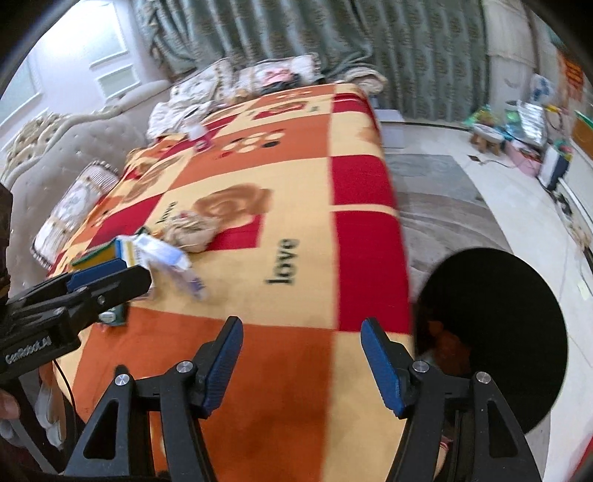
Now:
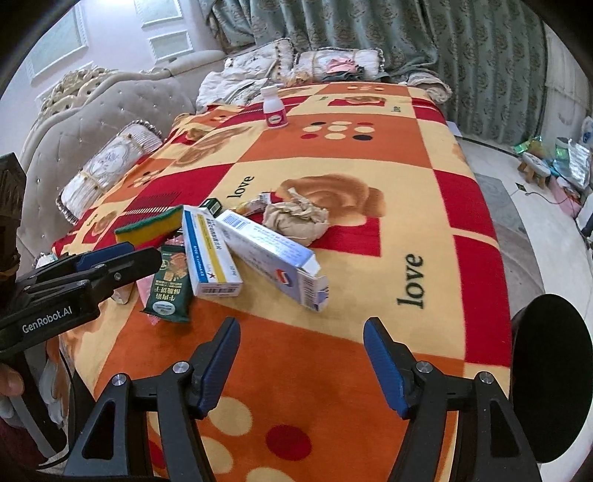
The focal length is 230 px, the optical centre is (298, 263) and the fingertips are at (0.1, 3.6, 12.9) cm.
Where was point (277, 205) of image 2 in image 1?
[174, 222]
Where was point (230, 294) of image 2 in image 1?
[148, 298]
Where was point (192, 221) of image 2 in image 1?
[121, 247]
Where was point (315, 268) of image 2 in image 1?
[184, 265]
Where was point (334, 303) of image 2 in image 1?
[216, 291]
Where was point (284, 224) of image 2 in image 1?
[180, 236]
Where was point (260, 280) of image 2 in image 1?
[169, 284]
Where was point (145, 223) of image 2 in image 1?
[91, 255]
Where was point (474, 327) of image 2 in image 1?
[351, 296]
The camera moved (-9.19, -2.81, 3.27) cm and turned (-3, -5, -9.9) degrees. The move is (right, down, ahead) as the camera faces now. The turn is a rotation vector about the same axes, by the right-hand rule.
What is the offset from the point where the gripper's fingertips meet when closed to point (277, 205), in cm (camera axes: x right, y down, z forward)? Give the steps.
Same point in image 1: (174, 222)
Lens distortion: too large to triangulate
Depth ≈ 20.8 cm
Right of the camera ≈ -1.9 cm
Down from the camera ≈ -5.4 cm
Offset = (right, down, depth) − fingertips = (-1.9, -5.4, 20.8) − (0.1, 3.6, 12.9) = (-2.0, -9.0, 7.9) cm
Would closing now pinch that exact spot? no
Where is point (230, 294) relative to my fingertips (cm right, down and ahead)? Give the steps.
Same point in image 1: (148, 298)
Lens distortion: too large to triangulate
Depth ≈ 19.5 cm
Right of the camera ≈ -6.0 cm
Down from the camera ≈ 2.7 cm
Offset = (right, down, depth) − fingertips = (-6.0, 2.7, 19.5) − (0.1, 3.6, 12.9) = (-6.1, -0.9, 6.6) cm
Would closing now pinch that exact spot? no
